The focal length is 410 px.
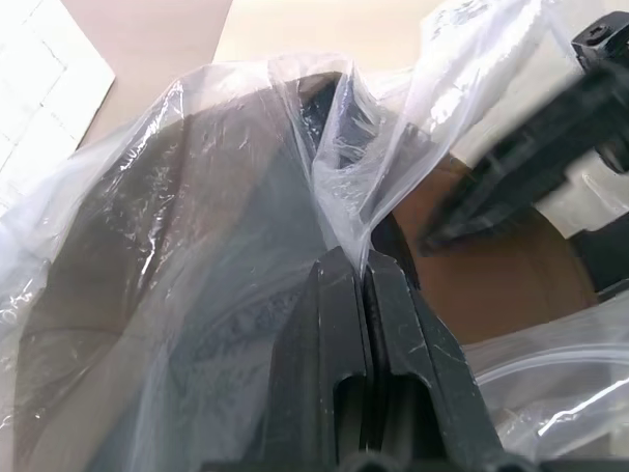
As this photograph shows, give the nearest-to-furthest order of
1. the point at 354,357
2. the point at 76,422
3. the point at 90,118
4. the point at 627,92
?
the point at 354,357 → the point at 627,92 → the point at 76,422 → the point at 90,118

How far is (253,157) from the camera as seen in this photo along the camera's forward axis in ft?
0.58

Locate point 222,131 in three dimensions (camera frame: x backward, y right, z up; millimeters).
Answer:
(-187, -42, 48)

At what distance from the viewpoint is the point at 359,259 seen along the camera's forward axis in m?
0.09

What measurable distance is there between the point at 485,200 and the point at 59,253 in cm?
17.4

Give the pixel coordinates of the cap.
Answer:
(504, 293)

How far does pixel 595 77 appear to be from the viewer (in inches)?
4.32

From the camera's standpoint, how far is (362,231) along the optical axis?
9.6 cm

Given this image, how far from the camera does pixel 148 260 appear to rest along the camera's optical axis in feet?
0.58

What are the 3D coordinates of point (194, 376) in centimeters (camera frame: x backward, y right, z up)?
(-15.1, -4.5, -5.2)

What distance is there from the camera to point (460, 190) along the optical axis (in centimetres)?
13.5

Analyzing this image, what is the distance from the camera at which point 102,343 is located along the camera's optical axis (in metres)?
0.17

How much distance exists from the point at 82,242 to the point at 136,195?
0.03 m

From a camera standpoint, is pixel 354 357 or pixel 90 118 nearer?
pixel 354 357

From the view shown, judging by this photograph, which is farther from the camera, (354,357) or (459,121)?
(459,121)

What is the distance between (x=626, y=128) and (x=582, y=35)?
31 mm

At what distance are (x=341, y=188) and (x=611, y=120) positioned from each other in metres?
0.08

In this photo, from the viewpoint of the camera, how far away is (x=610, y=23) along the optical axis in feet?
0.37
